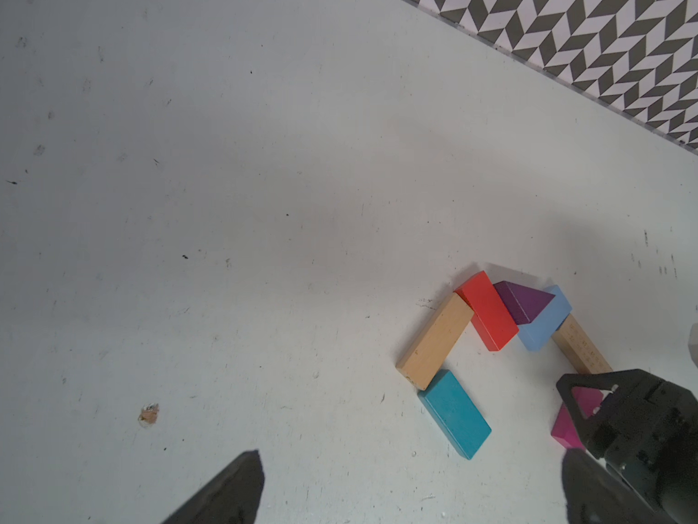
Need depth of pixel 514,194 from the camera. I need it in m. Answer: 0.316 m
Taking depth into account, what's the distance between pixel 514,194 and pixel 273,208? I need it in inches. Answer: 9.8 in
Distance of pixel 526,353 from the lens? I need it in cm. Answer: 27.3 cm
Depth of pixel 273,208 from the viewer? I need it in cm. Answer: 24.2 cm
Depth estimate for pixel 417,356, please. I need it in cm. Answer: 22.9 cm
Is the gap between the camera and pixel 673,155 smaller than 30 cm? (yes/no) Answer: no
